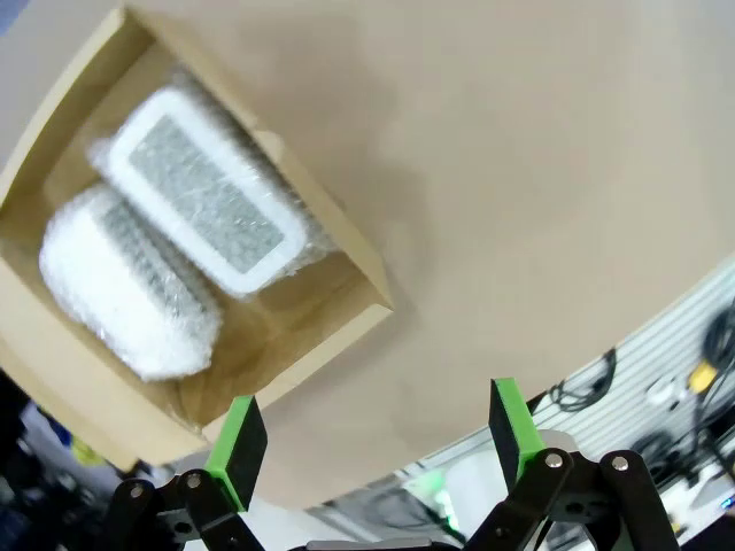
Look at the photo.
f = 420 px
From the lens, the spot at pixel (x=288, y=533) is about 1.578 metres away.
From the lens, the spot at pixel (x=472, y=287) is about 0.350 metres away.
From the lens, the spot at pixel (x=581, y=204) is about 0.323 metres away.
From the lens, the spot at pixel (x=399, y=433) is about 0.423 metres away.
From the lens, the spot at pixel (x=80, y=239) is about 0.216 metres away.
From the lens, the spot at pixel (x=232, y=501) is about 0.106 metres away.
